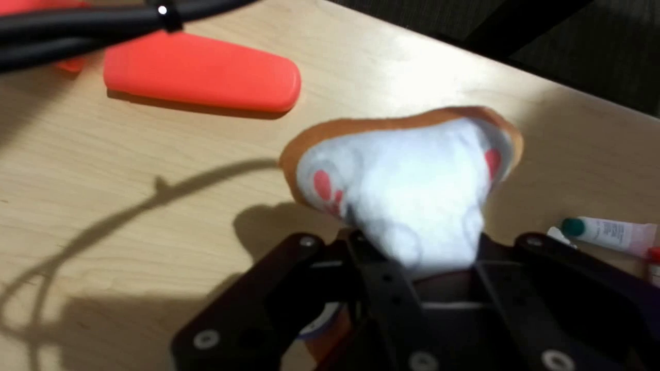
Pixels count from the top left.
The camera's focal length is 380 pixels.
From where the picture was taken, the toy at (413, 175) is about 12.5 cm away.
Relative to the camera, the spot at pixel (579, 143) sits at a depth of 26.4 cm.
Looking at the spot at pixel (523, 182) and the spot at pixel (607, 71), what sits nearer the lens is the spot at pixel (523, 182).
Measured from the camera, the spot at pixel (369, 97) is 25.7 cm away.
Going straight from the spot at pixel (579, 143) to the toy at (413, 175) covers 20.3 cm.
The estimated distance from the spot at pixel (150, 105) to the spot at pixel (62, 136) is 6.0 cm.
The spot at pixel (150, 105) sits 24.8 cm from the camera.
